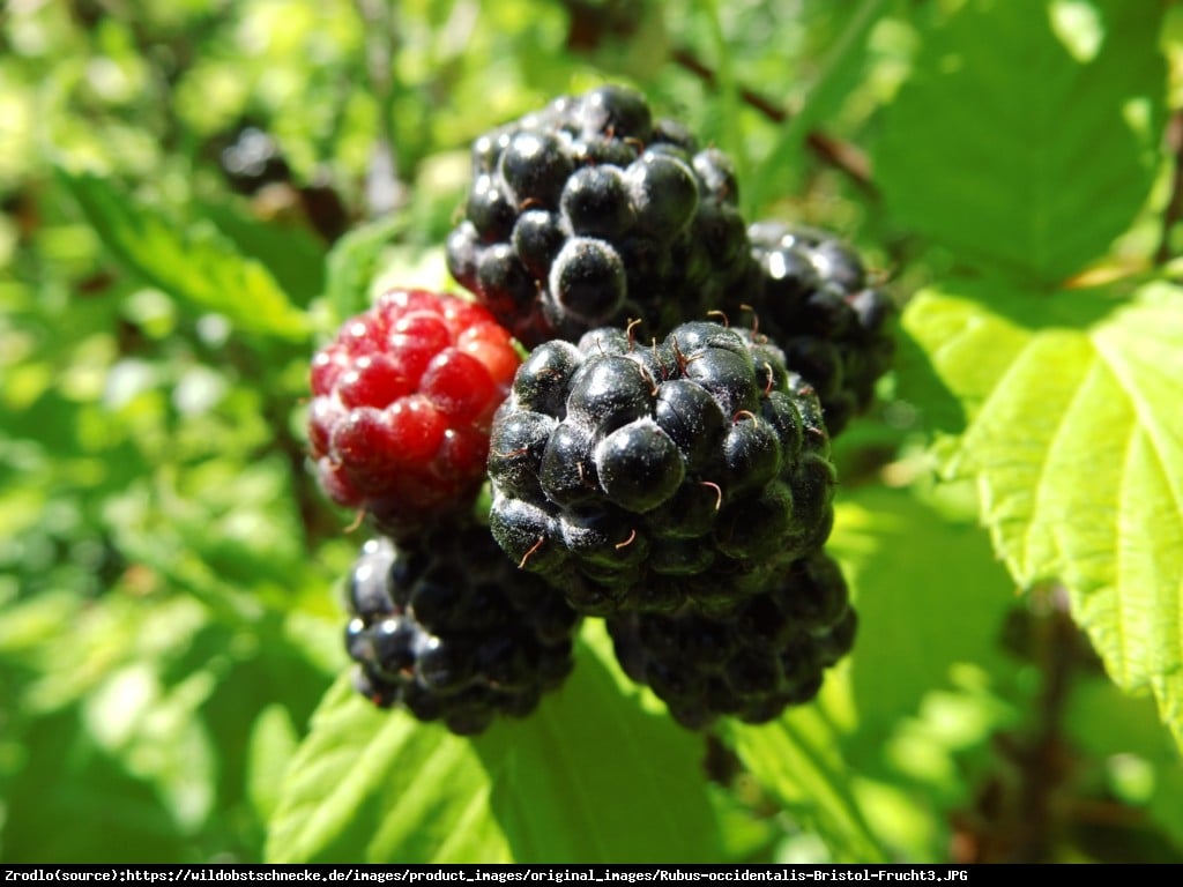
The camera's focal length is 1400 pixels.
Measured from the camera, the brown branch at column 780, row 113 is 4 inches away.
